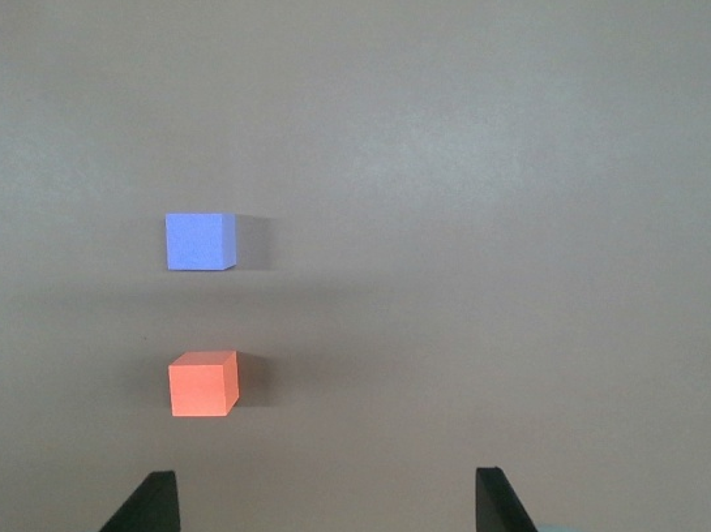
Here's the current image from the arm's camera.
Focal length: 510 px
1. left or right of the gripper, the purple block @ (200, 241)?
left
2. By how much should the gripper move forward to bring its tips level with the purple block @ (200, 241)?
15.1 inches
